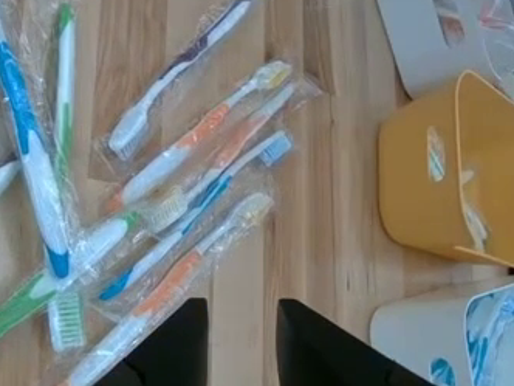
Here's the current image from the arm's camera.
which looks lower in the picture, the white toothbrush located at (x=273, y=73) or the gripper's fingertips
The gripper's fingertips
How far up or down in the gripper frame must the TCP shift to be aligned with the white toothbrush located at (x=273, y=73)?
Up 3.6 centimetres
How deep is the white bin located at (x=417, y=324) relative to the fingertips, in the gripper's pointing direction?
About 23.2 centimetres
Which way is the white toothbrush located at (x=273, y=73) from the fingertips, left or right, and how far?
Right 4.5 centimetres
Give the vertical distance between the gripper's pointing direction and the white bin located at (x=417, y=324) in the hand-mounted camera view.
Down 14.1 centimetres
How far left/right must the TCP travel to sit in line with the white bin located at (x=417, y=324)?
Right 15.5 centimetres
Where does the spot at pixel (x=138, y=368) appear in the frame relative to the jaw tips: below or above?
Below
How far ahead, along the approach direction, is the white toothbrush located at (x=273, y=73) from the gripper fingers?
About 28.3 centimetres
